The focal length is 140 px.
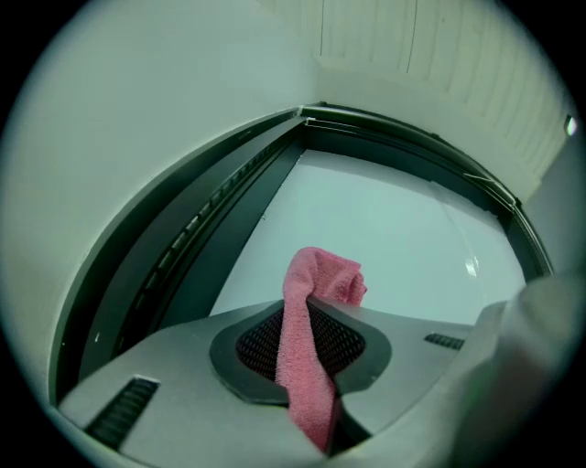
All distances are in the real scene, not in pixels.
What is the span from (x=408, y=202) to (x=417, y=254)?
0.420ft

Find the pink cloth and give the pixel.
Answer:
[307, 338]

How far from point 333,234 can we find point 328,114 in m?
0.305

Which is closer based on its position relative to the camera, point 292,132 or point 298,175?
point 292,132

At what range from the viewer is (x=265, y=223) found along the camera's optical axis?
185mm

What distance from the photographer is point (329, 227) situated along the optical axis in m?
0.182

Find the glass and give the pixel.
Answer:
(385, 228)

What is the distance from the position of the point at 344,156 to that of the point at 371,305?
0.358 m

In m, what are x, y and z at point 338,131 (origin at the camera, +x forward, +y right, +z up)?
(0.281, 0.106, 0.242)

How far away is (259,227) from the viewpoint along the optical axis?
18.0 centimetres

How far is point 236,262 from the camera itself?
14.8cm

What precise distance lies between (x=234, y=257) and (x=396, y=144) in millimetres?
414

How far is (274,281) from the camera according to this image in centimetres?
13.7

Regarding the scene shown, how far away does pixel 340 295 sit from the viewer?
0.108 meters

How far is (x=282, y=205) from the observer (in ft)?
0.682

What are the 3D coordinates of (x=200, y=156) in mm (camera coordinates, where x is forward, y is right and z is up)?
(126, -105, 84)

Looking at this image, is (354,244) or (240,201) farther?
(354,244)

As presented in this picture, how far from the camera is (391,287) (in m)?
0.130

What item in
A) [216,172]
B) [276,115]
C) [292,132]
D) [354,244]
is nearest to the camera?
[216,172]
